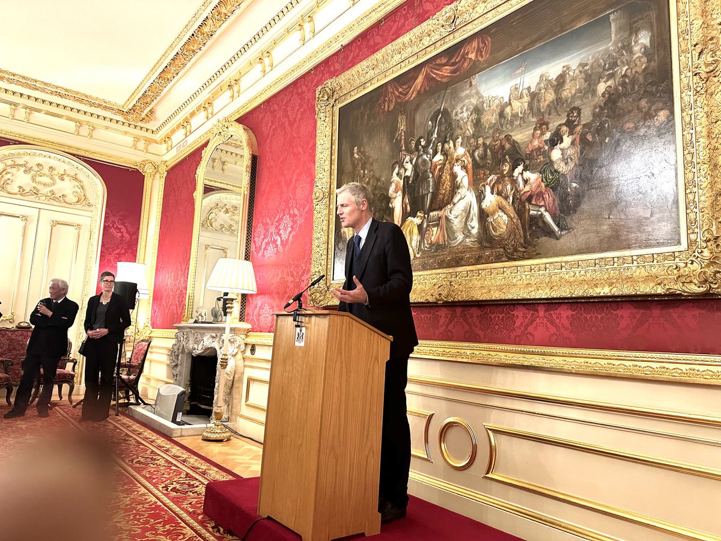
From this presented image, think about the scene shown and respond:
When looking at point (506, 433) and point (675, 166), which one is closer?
point (675, 166)

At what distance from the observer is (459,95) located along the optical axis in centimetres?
321

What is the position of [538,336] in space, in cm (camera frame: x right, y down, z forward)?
(92, 34, 261)

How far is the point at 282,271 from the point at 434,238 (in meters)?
2.03

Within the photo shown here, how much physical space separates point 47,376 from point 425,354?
177 inches

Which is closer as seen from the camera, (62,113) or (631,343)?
(631,343)

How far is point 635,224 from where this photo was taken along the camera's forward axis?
2.28 meters

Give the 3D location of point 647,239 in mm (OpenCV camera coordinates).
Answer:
(1267, -137, 2230)

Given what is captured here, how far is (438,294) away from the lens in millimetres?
3096

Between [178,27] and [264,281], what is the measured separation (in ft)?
9.90

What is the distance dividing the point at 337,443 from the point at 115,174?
7370 mm

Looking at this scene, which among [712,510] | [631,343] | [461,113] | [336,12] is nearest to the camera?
[712,510]

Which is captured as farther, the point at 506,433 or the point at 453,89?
the point at 453,89

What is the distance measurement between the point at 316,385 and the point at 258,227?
11.6 feet

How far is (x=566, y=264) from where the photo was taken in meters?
2.50

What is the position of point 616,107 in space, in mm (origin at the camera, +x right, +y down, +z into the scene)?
(1221, -776, 2412)

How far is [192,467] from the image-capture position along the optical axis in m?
3.63

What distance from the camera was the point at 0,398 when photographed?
666 centimetres

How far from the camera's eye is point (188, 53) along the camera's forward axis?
5.95m

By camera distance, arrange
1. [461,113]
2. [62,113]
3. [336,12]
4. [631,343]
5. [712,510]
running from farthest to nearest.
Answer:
[62,113] → [336,12] → [461,113] → [631,343] → [712,510]

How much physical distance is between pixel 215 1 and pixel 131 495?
5542 mm

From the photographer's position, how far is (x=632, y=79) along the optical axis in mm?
2371

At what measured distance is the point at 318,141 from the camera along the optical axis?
173 inches
